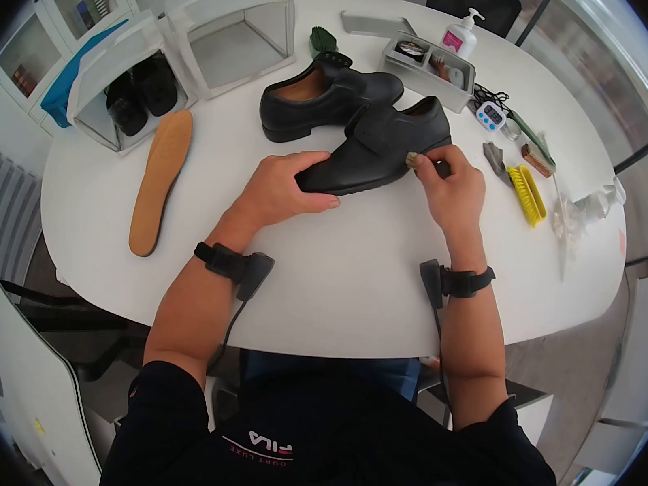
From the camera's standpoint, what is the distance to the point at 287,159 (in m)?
0.31

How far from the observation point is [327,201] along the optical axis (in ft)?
1.05

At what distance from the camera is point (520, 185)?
1.265ft

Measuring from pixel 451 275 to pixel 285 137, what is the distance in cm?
34.1

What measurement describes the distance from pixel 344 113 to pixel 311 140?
0.07m

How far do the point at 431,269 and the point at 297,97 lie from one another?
35.8cm

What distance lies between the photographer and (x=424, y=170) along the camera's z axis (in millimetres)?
288

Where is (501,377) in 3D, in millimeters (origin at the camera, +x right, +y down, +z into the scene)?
(256, 199, 253)

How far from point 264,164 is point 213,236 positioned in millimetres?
117

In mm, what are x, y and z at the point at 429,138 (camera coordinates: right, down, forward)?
(160, -157, 329)

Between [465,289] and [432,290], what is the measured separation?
52mm

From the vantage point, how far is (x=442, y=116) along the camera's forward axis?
0.34 m

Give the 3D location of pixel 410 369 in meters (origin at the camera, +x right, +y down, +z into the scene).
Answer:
(0.176, 0.260, 0.442)

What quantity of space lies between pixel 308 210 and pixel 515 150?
20.30 inches

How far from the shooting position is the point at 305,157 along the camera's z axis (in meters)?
0.32

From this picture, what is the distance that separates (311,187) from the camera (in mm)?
318

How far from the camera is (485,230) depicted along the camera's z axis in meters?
0.38

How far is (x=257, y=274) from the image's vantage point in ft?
1.07
